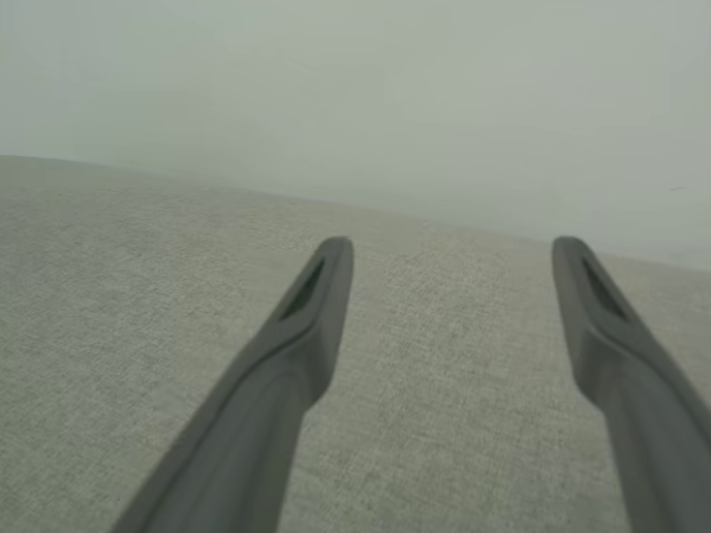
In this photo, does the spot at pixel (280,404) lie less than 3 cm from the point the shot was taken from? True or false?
false
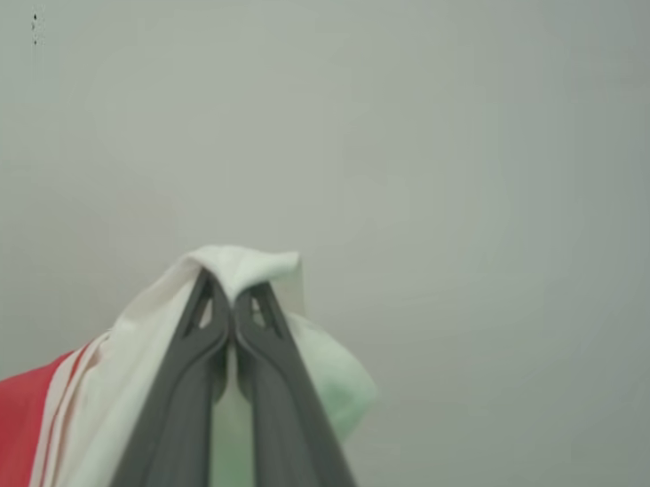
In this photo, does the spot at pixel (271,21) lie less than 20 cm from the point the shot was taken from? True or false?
false
